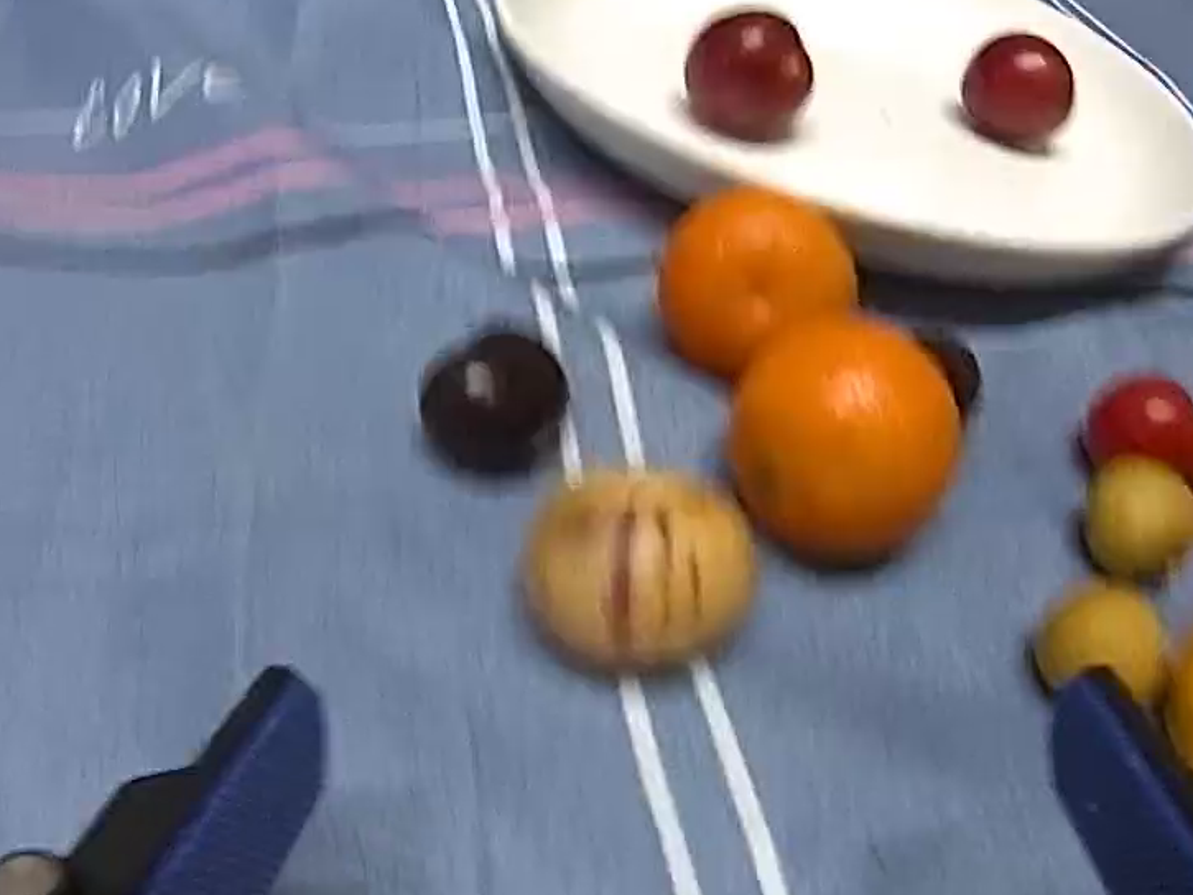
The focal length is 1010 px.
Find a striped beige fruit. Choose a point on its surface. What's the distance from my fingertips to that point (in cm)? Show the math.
Where the fingertips would meet: at (683, 661), depth ≈ 13.1 cm
Striped beige fruit: at (635, 568), depth ≈ 15.5 cm
Ahead = object depth - fingertip depth = 15.5 - 13.1 = 2.4 cm
Right of the fingertips ≈ -0.7 cm
Down from the fingertips ≈ -0.8 cm
Distance = sqrt(ahead^2 + right^2 + down^2) = sqrt(2.4^2 + (-0.7)^2 + (-0.8)^2) = 2.6 cm
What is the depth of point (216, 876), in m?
0.08
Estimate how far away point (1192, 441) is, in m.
0.22
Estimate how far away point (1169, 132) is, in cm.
33.6
